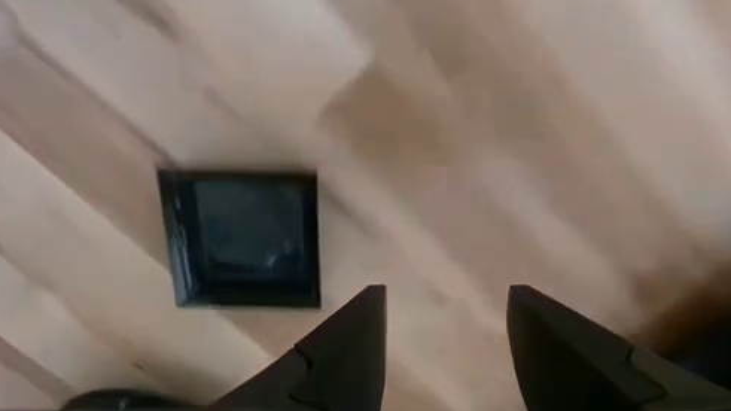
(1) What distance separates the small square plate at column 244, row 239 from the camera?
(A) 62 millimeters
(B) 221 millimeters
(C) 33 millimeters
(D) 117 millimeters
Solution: (B)
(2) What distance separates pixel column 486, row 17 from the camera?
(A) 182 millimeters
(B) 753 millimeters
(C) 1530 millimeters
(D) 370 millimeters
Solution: (A)
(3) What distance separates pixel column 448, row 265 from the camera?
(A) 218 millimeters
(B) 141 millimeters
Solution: (A)
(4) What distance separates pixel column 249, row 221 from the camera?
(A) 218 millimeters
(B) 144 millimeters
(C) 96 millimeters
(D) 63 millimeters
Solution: (A)
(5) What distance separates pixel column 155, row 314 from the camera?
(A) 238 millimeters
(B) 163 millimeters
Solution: (A)
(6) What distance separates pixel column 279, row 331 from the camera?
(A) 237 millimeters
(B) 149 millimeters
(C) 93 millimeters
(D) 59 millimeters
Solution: (A)
